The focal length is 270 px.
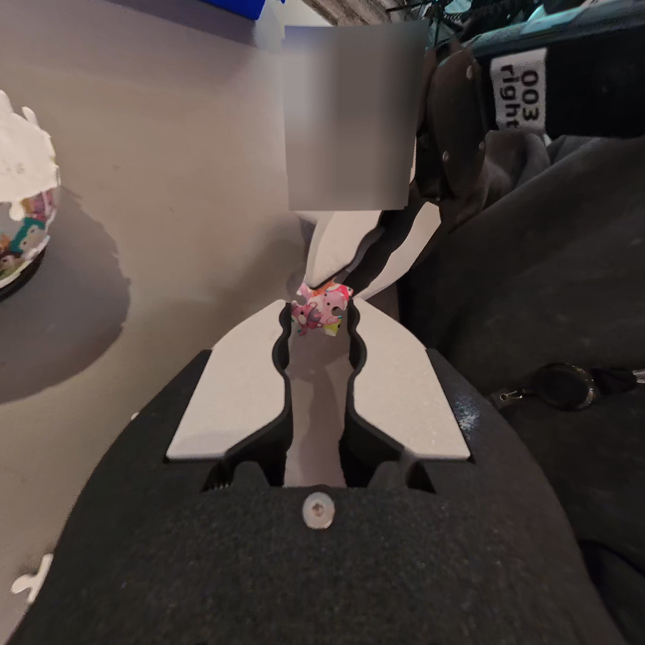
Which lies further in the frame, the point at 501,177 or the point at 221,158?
the point at 501,177

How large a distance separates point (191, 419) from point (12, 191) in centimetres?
10.1

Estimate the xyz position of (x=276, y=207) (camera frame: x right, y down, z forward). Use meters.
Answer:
(-0.042, -0.107, 0.250)

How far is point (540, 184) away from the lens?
26.4 cm

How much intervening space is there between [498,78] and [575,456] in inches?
9.50

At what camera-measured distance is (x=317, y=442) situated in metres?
0.21

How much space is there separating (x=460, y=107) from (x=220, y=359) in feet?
0.58

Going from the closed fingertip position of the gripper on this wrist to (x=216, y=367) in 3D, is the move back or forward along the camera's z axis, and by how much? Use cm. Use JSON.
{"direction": "back", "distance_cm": 5.8}

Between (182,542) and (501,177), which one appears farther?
(501,177)

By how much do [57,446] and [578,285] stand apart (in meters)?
0.36

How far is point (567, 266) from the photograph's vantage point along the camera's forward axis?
0.23 meters

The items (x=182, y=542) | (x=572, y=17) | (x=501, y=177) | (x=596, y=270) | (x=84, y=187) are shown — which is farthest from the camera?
(x=501, y=177)

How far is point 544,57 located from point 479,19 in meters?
2.91

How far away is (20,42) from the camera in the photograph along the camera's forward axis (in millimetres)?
177

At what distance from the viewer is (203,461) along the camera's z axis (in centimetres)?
6.1

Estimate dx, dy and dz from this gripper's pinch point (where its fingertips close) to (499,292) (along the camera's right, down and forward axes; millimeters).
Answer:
(168, -19, 112)

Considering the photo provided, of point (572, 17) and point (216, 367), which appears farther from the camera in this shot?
point (572, 17)

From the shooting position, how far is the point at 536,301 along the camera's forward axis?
0.756 feet

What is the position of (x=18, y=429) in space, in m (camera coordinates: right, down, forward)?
(-0.149, 0.052, 0.132)

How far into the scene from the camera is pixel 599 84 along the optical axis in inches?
4.45

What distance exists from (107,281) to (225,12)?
1.054 ft

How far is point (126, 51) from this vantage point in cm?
21.3

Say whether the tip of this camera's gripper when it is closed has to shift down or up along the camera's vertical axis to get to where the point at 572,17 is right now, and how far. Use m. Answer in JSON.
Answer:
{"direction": "up", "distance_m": 0.121}

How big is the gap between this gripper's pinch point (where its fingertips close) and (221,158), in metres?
0.18

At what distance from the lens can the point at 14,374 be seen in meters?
0.14

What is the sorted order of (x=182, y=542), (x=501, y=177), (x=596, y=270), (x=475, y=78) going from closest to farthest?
(x=182, y=542)
(x=475, y=78)
(x=596, y=270)
(x=501, y=177)

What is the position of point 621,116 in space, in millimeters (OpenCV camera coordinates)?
(127, -87, 115)
